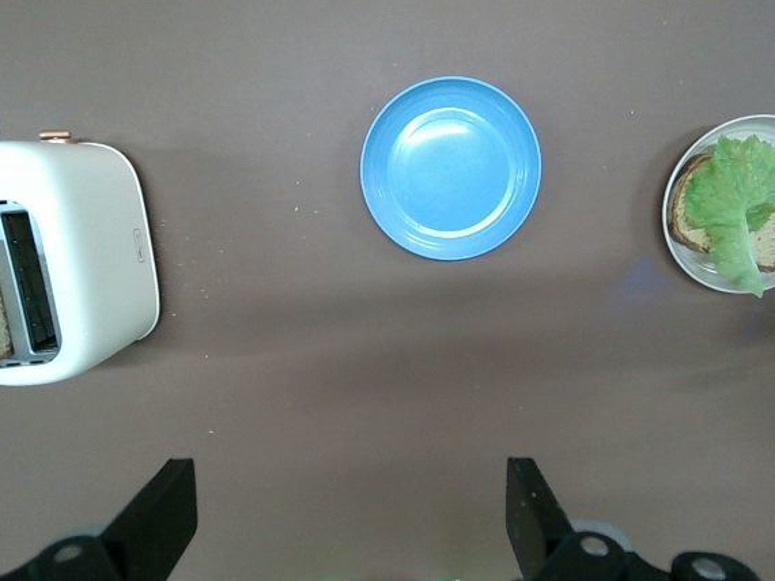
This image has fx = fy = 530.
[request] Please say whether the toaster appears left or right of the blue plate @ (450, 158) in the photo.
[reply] left
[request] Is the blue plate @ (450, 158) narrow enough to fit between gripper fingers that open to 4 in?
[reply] no
